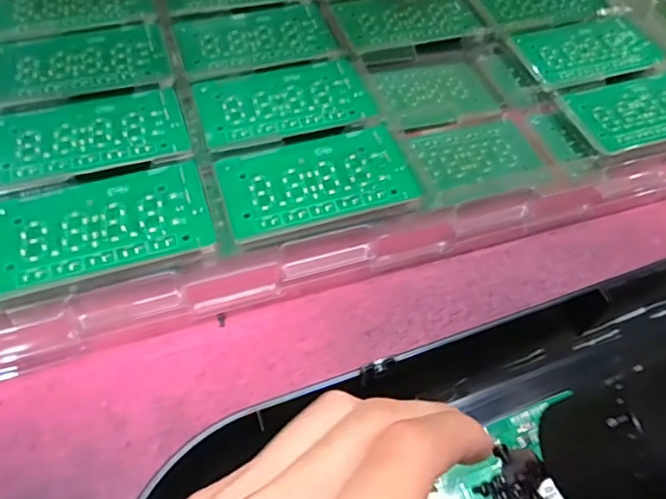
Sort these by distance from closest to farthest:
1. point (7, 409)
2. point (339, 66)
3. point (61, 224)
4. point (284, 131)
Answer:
point (7, 409)
point (61, 224)
point (284, 131)
point (339, 66)

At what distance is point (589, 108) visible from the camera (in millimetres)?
378

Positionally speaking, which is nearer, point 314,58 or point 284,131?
point 284,131

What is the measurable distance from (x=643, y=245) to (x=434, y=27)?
21.7cm

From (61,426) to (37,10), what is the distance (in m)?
0.294

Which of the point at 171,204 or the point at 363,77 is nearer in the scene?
the point at 171,204

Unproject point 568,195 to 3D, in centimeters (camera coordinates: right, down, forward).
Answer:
(15.1, -3.5, 35.7)

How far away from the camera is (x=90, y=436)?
0.265m

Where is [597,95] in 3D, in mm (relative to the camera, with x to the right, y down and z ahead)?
(182, -106, 383)

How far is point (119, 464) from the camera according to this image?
259mm

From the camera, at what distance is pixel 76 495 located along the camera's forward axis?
25.2cm

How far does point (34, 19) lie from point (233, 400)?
30.3 cm

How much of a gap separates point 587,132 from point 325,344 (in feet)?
0.734

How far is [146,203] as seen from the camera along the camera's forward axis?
0.310 m

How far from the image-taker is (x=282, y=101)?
0.364 meters

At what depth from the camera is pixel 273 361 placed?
28.9cm

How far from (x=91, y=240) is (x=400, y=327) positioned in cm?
16.6

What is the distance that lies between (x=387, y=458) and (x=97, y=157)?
0.835 feet

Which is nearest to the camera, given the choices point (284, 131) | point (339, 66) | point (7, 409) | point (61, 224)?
point (7, 409)

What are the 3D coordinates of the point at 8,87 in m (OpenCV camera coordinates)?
(-0.199, -0.100, 0.358)

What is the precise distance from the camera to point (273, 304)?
30.6 cm

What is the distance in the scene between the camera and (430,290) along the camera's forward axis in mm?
318

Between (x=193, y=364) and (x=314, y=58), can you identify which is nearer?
(x=193, y=364)
